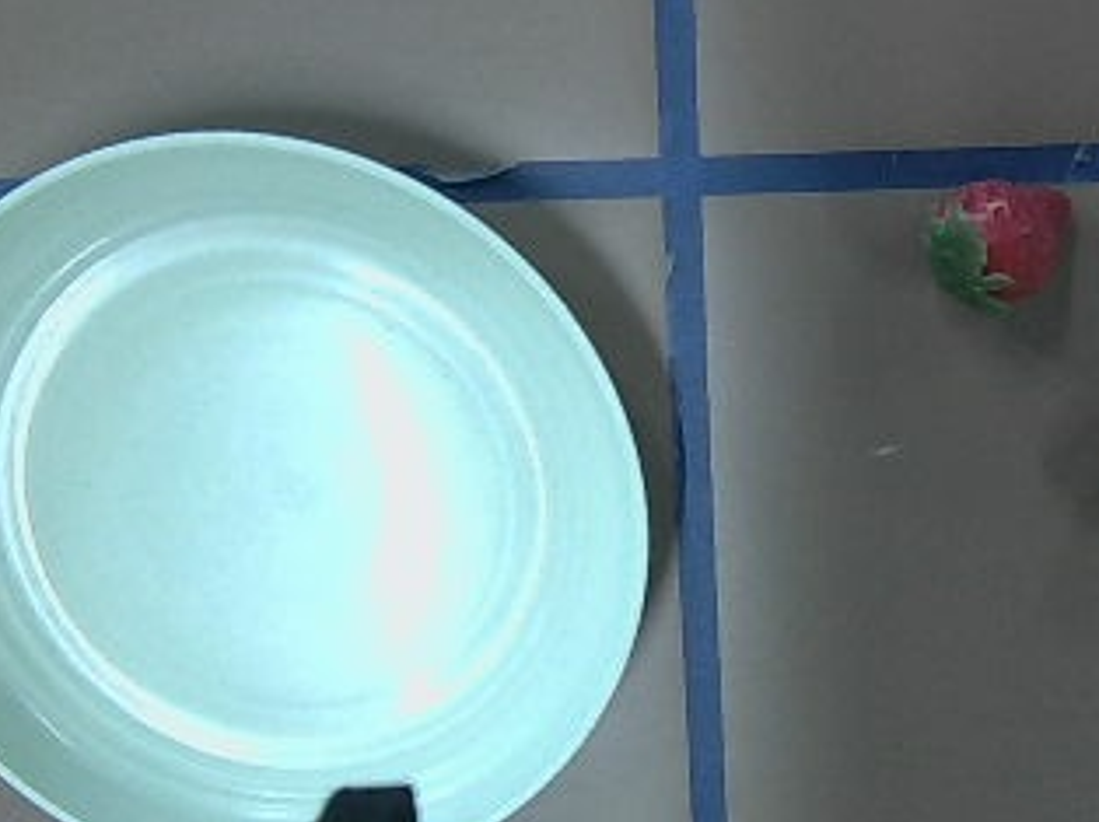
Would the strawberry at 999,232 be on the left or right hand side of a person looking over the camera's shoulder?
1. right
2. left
1. right
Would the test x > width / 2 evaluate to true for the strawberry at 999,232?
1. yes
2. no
1. yes
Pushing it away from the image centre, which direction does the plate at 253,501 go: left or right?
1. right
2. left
2. left
